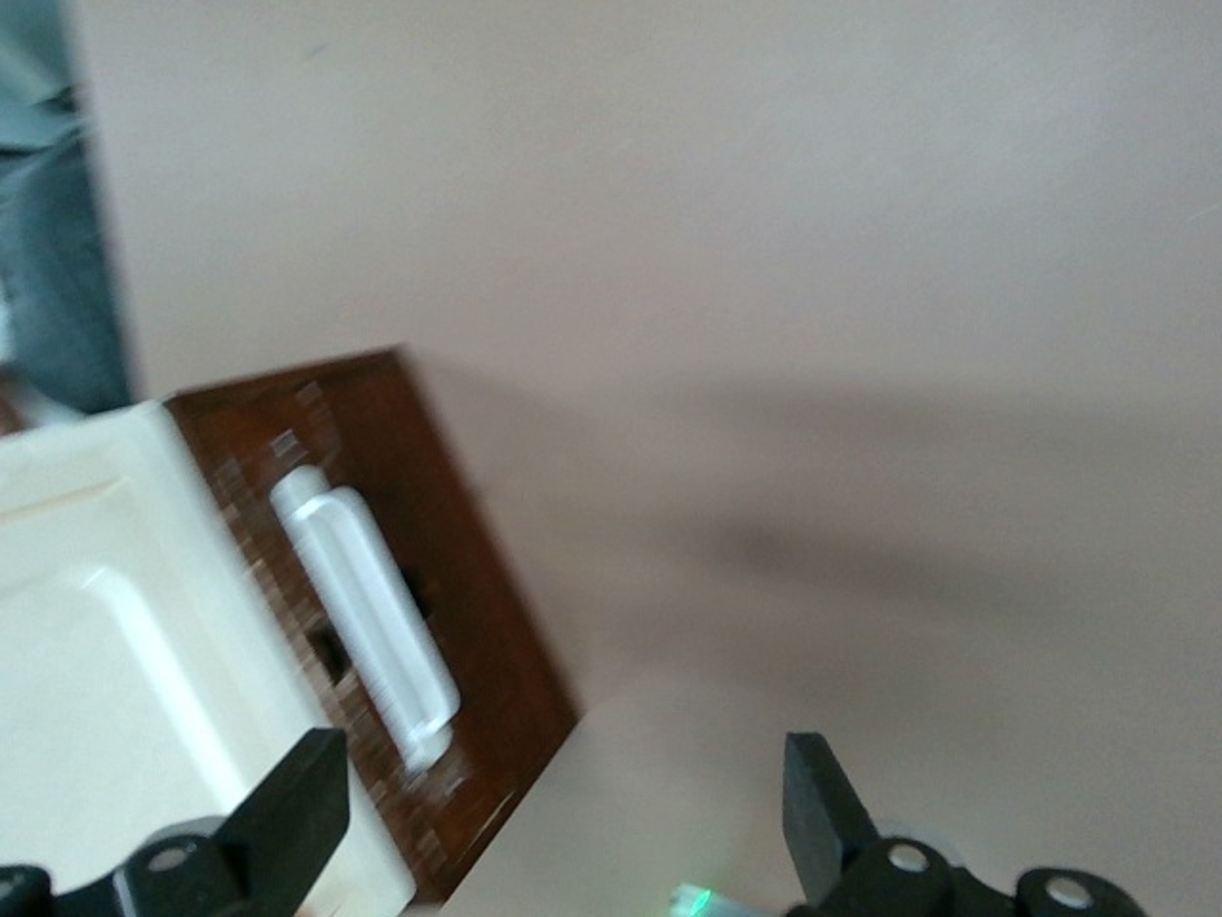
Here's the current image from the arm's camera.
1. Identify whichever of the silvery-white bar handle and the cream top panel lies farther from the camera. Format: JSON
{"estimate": "silvery-white bar handle"}
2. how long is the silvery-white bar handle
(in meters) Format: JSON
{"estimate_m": 0.208}
